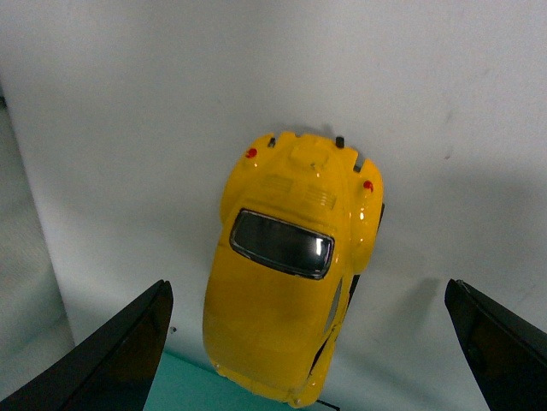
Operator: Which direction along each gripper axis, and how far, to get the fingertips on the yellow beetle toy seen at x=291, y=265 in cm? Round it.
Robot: 0 cm left / 2 cm up / 2 cm back
